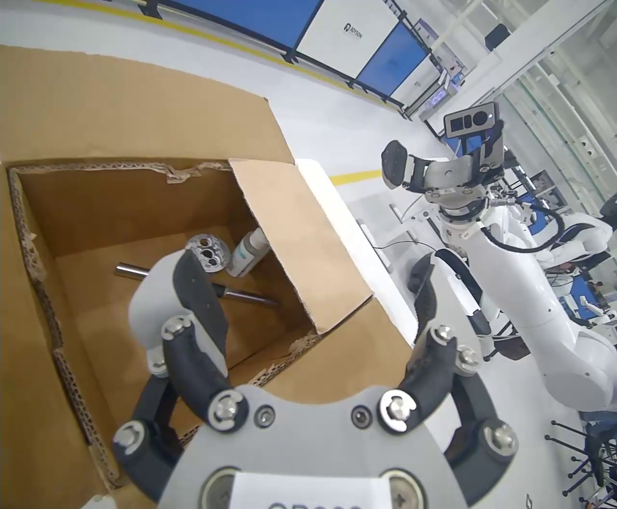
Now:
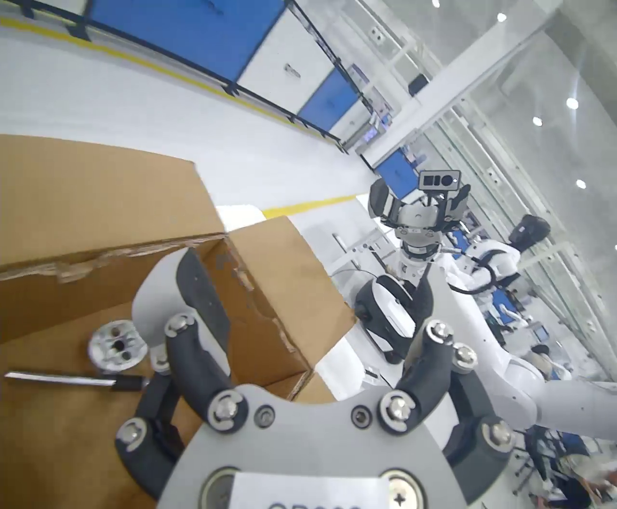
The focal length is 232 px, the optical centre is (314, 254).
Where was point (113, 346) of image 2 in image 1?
[202, 252]
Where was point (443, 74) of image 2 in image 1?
[527, 24]
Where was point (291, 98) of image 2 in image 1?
[351, 61]
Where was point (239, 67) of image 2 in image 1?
[299, 32]
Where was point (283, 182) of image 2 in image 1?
[341, 150]
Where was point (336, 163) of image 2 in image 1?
[397, 130]
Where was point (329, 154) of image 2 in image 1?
[390, 120]
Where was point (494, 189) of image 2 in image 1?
[587, 161]
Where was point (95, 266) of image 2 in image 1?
[192, 174]
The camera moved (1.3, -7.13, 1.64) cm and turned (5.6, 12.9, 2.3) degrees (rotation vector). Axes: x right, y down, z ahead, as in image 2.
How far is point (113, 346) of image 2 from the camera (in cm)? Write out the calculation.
Match in image 1: (202, 252)
Lens distortion: too large to triangulate
Depth by eye ≈ 24.9 cm
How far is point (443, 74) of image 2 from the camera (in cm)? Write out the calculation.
Match in image 1: (527, 24)
Lens distortion: too large to triangulate
Depth by eye ≈ 534.2 cm
